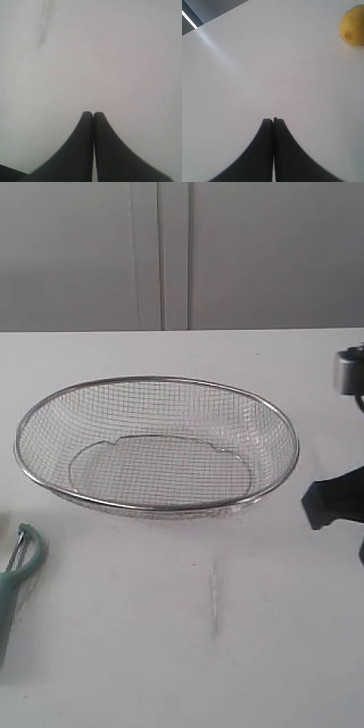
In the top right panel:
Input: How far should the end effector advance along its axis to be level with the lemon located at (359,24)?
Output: 17.8cm
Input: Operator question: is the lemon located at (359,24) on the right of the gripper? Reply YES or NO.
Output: YES
